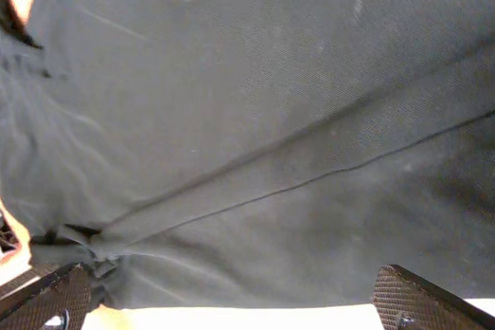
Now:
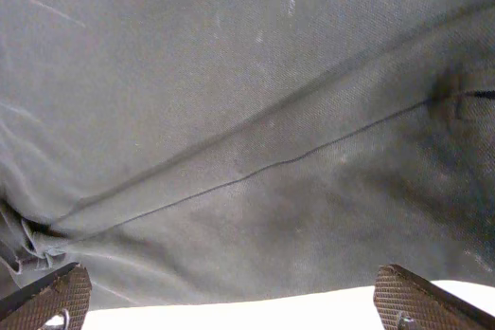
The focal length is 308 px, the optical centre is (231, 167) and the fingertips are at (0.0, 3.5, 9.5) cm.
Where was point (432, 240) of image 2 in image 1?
out of view
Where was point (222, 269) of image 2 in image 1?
[276, 274]
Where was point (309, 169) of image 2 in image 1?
[370, 177]
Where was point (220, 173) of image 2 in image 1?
[276, 179]
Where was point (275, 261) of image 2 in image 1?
[332, 268]
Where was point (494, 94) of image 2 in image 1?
out of view
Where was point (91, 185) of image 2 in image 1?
[147, 188]
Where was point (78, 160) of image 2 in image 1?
[136, 165]
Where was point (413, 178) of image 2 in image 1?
[487, 188]
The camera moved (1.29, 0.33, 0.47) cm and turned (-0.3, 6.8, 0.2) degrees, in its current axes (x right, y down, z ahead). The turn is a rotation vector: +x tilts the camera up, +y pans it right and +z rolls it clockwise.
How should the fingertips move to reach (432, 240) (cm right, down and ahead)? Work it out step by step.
Same point in image 1: out of view, so can't triangulate
Depth by eye ≈ 15.8 cm
Right of the camera = (x − centre x) × depth / focal length = (432 − 231) × 15.8 / 308 = 10.3 cm
Down from the camera = (y − centre y) × depth / focal length = (240 − 167) × 15.8 / 308 = 3.7 cm
Offset = (right, down, depth) − fingertips = (10.3, 3.7, 15.8) − (0.0, 3.5, 9.5) = (10.3, 0.2, 6.3) cm
Is that point where the fingertips would close? no
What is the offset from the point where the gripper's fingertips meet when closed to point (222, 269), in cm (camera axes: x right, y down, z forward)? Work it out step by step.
Same point in image 1: (276, 274)
Lens distortion: small
Corrected for the turn = (276, 274) rotated by (0.3, -6.8, -0.2) degrees = (239, 271)
Shift in x = 239 − 222 = 17 px
Pixels from centre = 239 − 231 = 8 px
Depth = (focal length × move right − pixels from centre × move ahead) / shift = (308 × 1.29 − 8 × 0.47) / 17 = (397.32 − 3.76) / 17 = 393.56 / 17 = 23.2 cm
Right of the camera = (x − centre x) × depth / focal length = (222 − 231) × 23.2 / 308 = -0.7 cm
Down from the camera = (y − centre y) × depth / focal length = (269 − 167) × 23.2 / 308 = 7.7 cm
Offset = (right, down, depth) − fingertips = (-0.7, 7.7, 23.2) − (0.0, 3.5, 9.5) = (-0.7, 4.2, 13.7) cm
Is that point where the fingertips would close? no
